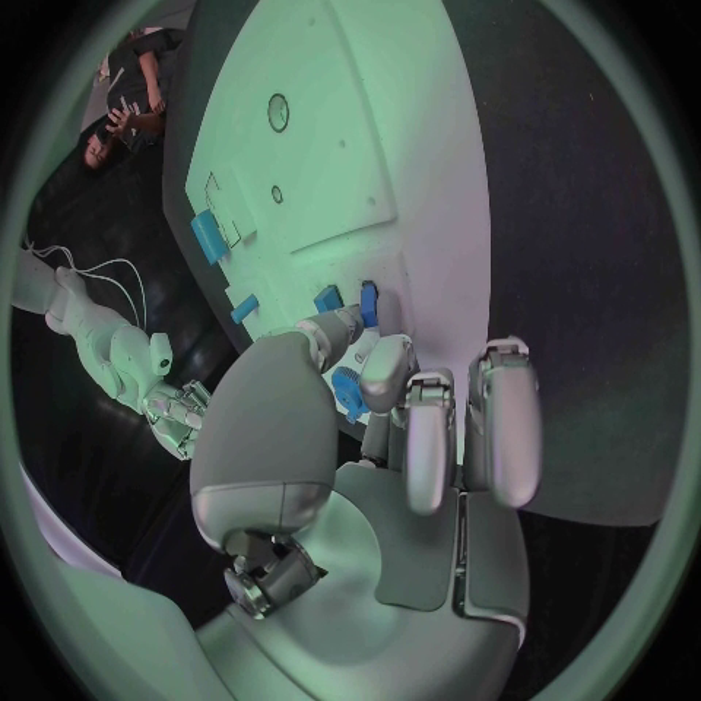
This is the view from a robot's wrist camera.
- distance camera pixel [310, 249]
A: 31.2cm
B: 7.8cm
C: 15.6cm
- C
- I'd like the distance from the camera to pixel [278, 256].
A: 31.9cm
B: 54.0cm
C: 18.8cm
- C
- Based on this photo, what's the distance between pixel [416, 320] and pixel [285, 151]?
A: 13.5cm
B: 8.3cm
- A
